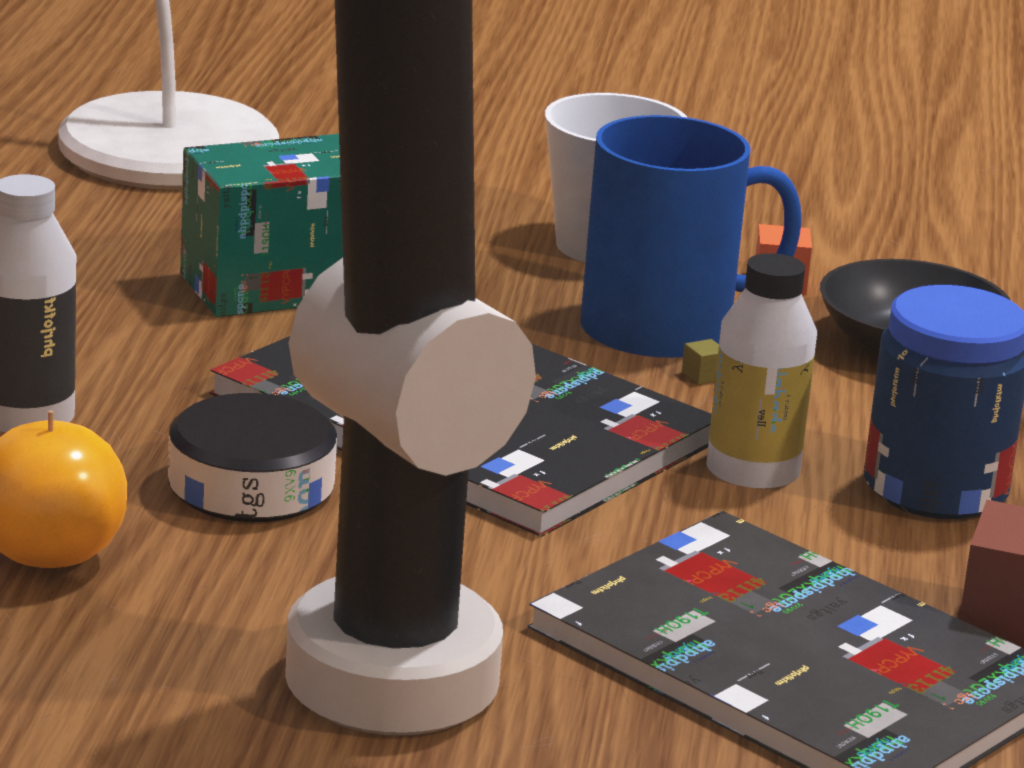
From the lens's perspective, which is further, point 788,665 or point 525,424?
point 525,424

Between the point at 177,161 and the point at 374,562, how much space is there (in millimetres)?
636

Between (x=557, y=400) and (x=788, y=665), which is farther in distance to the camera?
(x=557, y=400)

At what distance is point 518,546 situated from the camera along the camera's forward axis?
1.55 meters

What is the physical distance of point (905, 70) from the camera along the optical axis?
7.395 ft

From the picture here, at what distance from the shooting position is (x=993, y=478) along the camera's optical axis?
1.60m

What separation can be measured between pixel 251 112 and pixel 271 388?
41.3 centimetres

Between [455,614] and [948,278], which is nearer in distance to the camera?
[455,614]

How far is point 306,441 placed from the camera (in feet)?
5.12

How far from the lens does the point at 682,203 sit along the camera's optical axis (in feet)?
5.67

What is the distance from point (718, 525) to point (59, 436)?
332 mm

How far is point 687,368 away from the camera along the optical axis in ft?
5.73

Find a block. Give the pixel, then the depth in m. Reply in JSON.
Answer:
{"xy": [700, 361], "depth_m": 1.732}

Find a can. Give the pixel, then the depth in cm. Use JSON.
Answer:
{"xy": [252, 457], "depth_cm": 154.0}

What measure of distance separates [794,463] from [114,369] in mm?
377

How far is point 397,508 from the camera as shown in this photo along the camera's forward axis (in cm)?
135.0

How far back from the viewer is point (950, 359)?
1568 mm

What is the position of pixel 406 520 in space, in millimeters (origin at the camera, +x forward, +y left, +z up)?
(1353, 46, -60)

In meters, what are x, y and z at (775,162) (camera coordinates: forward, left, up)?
(2.065, -0.175, 0.147)
